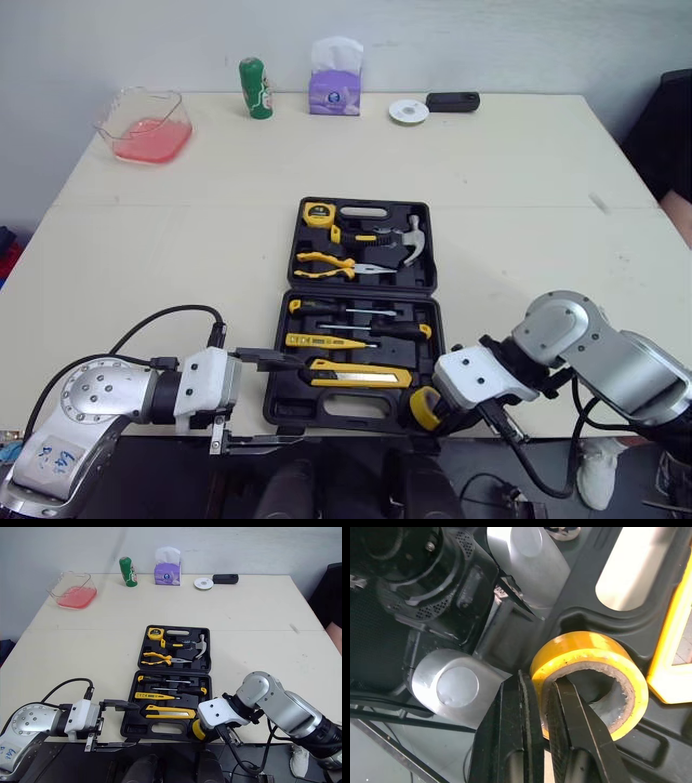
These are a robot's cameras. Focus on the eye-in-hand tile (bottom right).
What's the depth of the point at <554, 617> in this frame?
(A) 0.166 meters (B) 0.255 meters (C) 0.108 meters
C

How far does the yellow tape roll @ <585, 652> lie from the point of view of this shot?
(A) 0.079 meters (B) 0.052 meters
A

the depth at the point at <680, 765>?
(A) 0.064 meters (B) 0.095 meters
B

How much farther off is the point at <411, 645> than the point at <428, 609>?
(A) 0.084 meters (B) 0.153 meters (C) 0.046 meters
C

